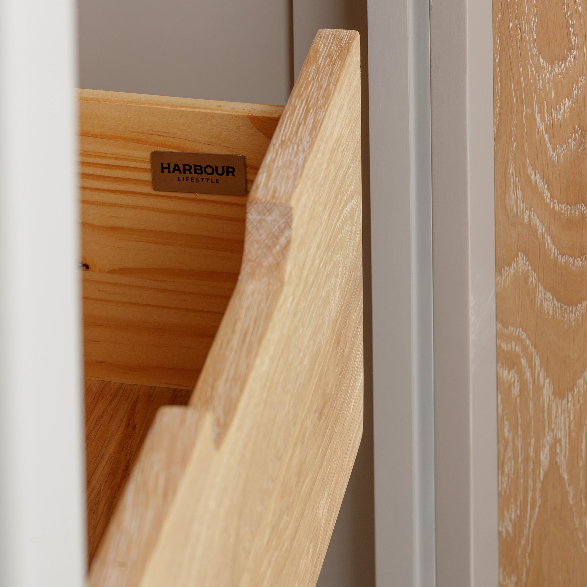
Whats the length of the rectangular nameplate near (198, 173)
1. 0.047 m
2. 0.023 m
3. 0.012 m
=> 1. 0.047 m
